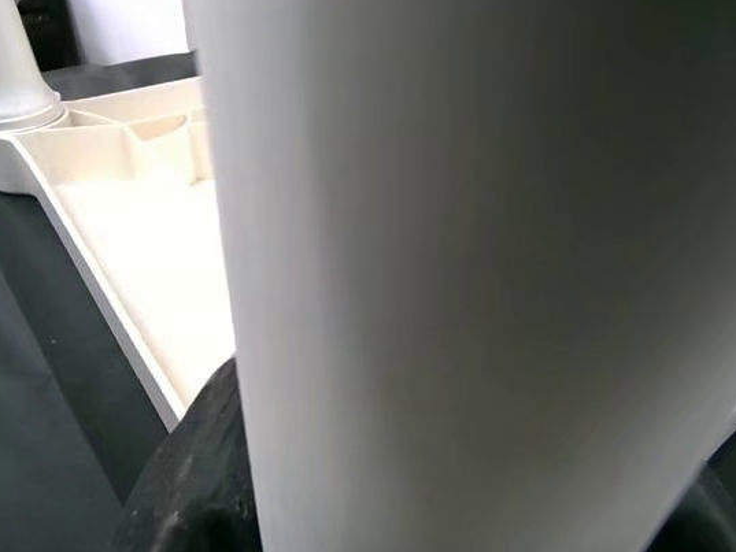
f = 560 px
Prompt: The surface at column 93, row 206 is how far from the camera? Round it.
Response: About 29 cm.

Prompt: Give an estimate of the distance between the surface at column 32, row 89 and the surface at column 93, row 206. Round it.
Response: About 10 cm.

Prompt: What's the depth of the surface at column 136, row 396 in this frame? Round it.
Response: About 21 cm.

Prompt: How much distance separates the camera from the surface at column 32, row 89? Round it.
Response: About 32 cm.

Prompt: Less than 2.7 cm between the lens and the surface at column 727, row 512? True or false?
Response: False.

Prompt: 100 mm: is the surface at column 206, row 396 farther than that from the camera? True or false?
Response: False.

